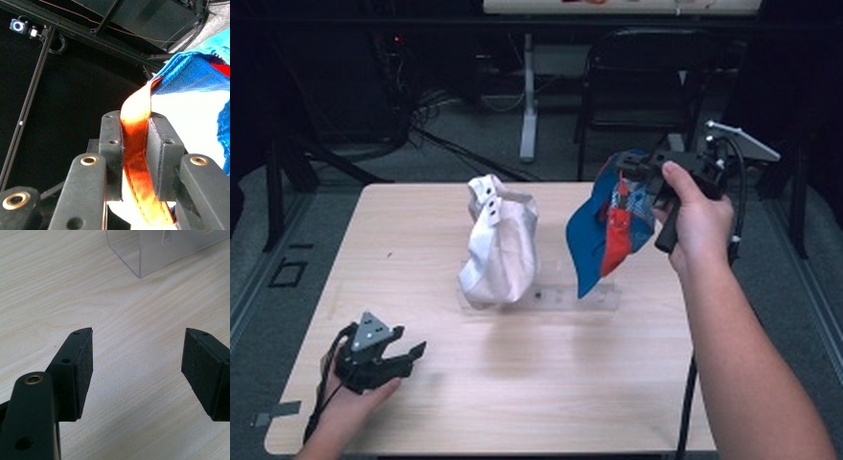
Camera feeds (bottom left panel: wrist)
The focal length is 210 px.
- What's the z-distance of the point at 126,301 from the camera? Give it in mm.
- Approx. 189 mm.
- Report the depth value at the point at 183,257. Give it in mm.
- Approx. 213 mm.
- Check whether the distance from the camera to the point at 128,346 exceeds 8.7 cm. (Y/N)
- Y.
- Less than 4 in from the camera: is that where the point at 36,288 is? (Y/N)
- N.
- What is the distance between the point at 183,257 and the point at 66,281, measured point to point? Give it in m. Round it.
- Approx. 0.12 m.
